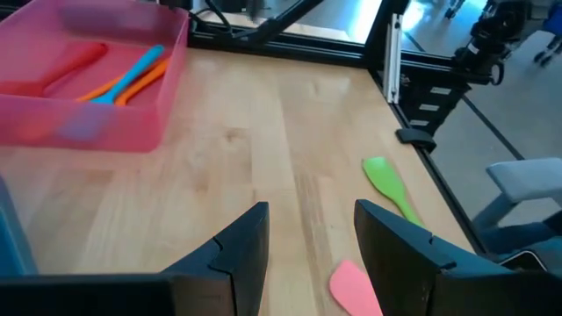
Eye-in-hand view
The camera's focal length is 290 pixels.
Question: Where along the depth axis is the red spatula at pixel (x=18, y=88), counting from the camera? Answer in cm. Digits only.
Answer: 32

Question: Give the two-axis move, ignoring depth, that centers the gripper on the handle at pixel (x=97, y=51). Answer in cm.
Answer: 28 to the left / 7 up

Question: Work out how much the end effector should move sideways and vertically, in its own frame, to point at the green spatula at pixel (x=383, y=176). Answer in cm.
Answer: 11 to the right / 8 down

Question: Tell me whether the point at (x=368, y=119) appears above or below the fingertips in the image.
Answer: above

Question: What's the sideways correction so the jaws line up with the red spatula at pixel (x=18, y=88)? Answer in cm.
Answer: 31 to the left

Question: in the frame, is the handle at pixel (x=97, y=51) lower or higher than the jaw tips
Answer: higher

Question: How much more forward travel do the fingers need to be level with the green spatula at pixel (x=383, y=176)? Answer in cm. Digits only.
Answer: 22

